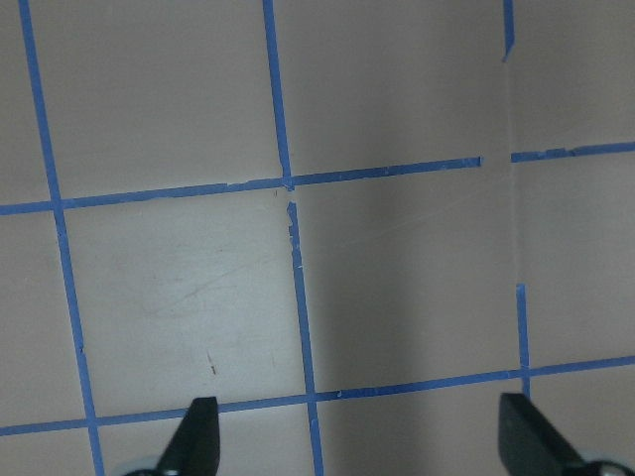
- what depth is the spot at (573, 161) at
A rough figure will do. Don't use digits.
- four hundred eighty-seven millimetres
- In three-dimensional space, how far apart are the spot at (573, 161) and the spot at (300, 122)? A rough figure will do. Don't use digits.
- two hundred ninety-two millimetres
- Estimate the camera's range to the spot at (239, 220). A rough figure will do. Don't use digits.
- four hundred eighty-two millimetres
